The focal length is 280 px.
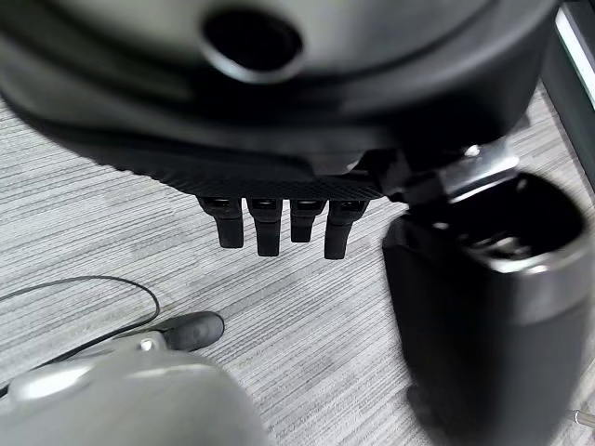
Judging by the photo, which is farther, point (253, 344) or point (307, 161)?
point (253, 344)

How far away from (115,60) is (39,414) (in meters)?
0.234

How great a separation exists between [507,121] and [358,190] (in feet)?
0.153

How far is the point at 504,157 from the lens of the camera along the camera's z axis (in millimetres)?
77

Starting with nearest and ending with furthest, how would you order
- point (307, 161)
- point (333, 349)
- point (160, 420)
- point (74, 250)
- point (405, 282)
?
point (307, 161) → point (405, 282) → point (160, 420) → point (74, 250) → point (333, 349)

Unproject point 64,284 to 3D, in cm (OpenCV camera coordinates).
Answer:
(-43.3, 9.0, 49.5)

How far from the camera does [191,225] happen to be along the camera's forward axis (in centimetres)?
56.3

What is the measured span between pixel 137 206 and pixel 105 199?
0.055 meters

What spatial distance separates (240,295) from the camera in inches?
22.63

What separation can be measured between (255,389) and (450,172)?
2.020 ft

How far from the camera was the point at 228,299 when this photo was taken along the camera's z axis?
0.567 meters

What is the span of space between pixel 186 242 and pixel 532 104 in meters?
1.089

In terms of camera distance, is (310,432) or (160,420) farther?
(310,432)

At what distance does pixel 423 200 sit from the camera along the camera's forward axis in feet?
0.261

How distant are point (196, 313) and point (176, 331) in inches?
1.82

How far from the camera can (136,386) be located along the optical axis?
0.642 feet

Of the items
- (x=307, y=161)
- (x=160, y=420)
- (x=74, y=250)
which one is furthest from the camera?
(x=74, y=250)

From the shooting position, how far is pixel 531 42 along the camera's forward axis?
0.158ft

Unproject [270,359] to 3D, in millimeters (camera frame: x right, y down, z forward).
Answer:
(-84, 260, 583)

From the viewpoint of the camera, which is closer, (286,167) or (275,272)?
(286,167)

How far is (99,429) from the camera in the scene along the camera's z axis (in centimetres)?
16.7

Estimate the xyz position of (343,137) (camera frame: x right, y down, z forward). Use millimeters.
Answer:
(7, -20, 58)

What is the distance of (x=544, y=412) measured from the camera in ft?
0.286
